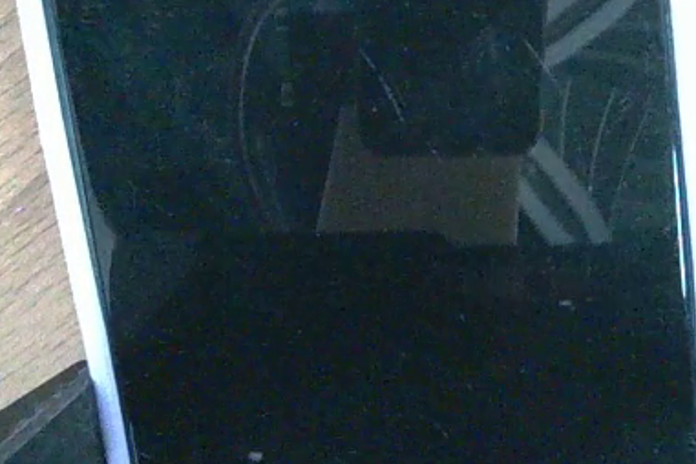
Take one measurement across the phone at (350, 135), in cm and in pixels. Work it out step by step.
Physical size: about 6.9 cm
Edges: (45, 160), (677, 110)
Size in pixels = sqrt((677 - 45)^2 + (160 - 110)^2) = 634 px
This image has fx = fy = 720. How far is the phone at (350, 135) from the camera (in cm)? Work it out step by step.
Depth = focal length * physical size / size in pixels = 720 * 6.9 / 634 = 7.8 cm
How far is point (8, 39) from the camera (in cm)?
9.5
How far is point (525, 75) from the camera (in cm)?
7.6
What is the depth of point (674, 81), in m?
0.08
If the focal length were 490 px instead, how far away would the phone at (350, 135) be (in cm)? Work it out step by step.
Depth = focal length * physical size / size in pixels = 490 * 6.9 / 634 = 5.3 cm
